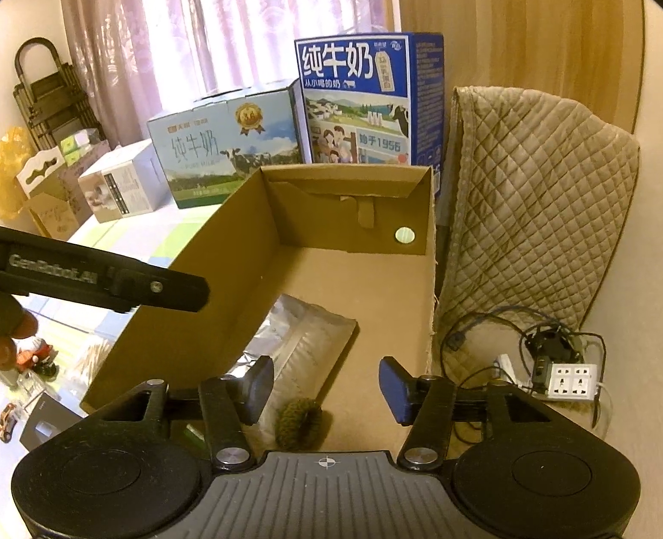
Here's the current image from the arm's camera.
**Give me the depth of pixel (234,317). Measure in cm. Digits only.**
35.6

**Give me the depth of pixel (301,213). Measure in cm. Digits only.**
41.7

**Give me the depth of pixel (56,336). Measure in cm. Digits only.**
37.7

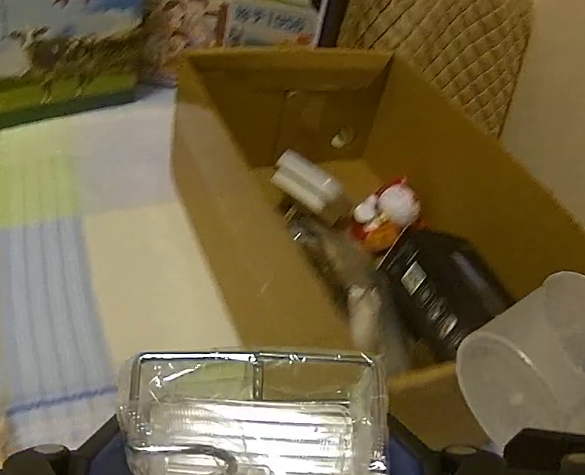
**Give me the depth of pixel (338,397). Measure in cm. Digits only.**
14.2

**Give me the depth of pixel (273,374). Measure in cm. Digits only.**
14.3

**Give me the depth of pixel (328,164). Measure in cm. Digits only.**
58.2

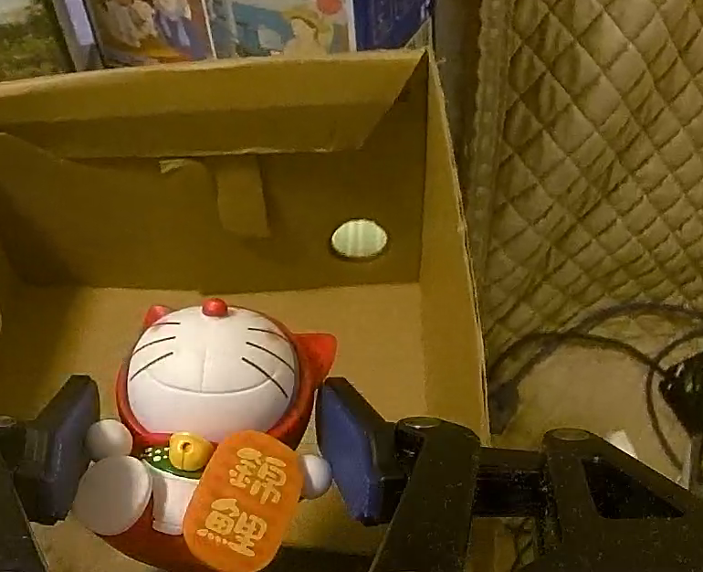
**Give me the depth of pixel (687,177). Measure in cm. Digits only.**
53.3

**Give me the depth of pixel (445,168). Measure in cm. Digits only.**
20.5

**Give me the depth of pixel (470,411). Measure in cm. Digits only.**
16.4

